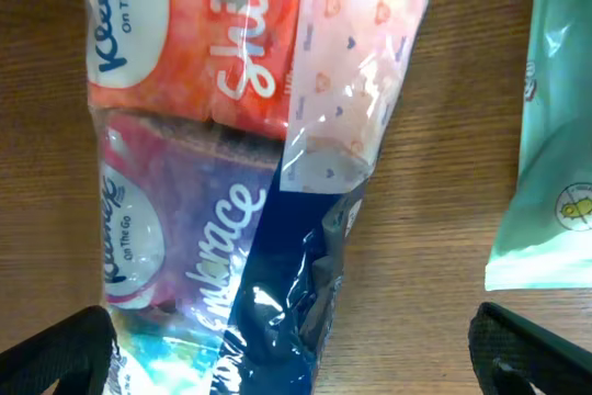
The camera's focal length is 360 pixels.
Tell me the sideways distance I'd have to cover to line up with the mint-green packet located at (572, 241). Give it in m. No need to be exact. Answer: Estimate: 0.08 meters to the right.
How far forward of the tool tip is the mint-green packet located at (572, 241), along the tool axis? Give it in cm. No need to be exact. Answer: 1 centimeter in the pointing direction.
